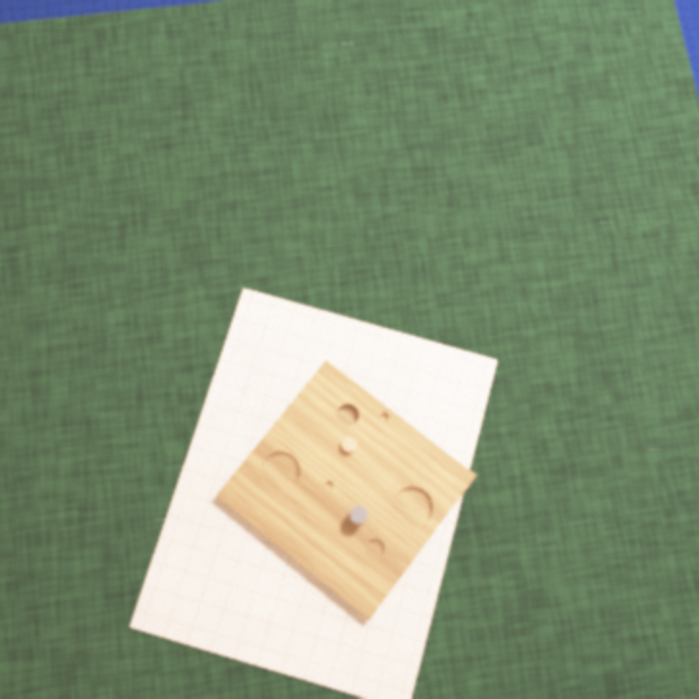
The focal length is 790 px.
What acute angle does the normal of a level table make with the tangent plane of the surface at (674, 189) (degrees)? 90°
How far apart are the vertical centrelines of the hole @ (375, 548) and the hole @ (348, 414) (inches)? 6 inches
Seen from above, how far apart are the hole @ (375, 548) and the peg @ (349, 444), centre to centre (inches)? 4 inches
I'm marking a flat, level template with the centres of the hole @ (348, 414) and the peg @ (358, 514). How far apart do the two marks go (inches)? 4 inches
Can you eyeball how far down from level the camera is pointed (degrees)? 77°
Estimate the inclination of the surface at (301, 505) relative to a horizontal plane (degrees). 0°
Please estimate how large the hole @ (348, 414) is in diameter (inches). 1 inch
